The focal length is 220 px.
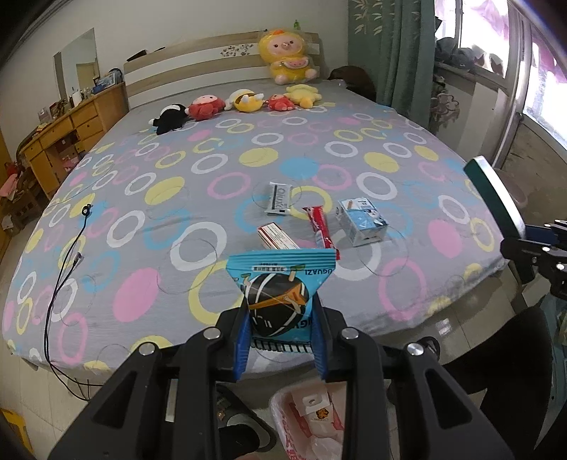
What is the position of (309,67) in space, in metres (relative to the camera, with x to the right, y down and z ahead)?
(0.218, -1.318, 1.285)

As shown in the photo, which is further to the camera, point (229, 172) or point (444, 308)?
point (229, 172)

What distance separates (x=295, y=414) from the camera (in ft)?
1.582

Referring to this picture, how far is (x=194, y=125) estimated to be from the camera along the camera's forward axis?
32.11 inches

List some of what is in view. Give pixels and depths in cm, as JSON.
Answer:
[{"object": "bed", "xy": [142, 219], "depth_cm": 41.8}]

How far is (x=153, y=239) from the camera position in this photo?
0.380 metres

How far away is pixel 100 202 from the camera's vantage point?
48.0 centimetres

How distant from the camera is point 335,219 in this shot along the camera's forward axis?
40.6cm

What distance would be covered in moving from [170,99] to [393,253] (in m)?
1.920

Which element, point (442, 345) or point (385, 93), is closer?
point (442, 345)

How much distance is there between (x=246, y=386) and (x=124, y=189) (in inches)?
27.96

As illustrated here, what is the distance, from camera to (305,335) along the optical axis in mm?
93

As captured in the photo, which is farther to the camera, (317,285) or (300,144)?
(300,144)

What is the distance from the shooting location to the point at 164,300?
29.3 cm

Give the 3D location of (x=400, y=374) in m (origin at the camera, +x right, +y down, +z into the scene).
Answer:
(0.043, 0.049, 0.058)

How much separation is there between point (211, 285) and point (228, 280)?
2.6 cm

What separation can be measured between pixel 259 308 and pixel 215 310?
221 mm

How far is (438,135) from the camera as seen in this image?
1.118 meters
